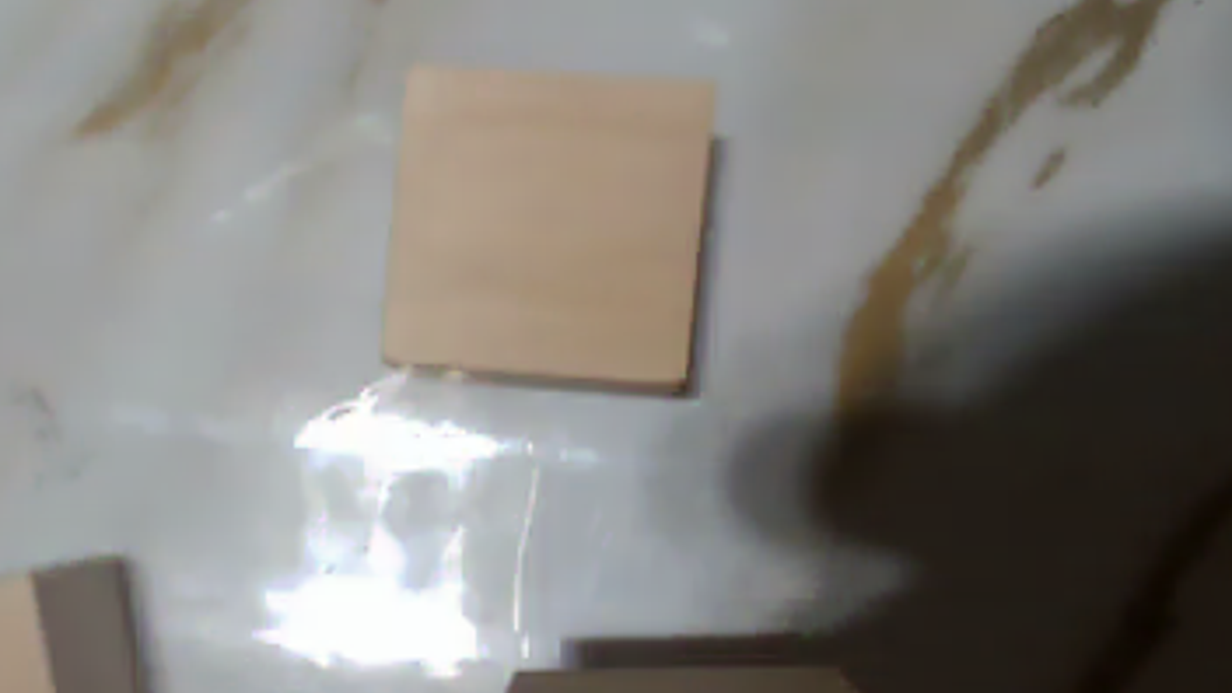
[INFO] breadth of the block seen at [551, 159]: 0.046 m
